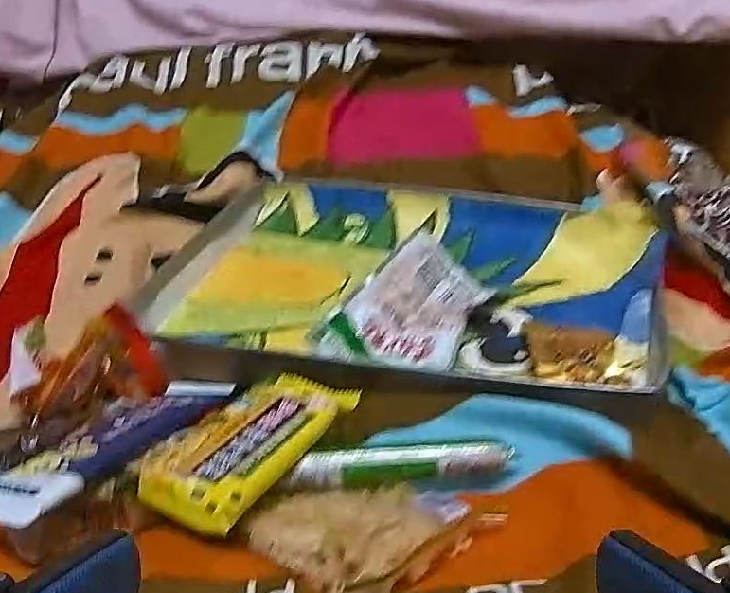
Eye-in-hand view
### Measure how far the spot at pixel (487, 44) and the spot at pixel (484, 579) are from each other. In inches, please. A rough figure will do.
~26 in

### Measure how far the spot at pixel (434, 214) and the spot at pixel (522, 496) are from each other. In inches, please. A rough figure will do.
~13 in

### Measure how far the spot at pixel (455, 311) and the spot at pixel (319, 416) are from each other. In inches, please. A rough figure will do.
~7 in

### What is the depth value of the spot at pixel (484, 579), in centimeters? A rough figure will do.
Its depth is about 26 cm.

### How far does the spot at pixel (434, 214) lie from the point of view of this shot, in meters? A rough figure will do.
0.60 m from the camera.

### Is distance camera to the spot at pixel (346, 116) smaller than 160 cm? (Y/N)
Y

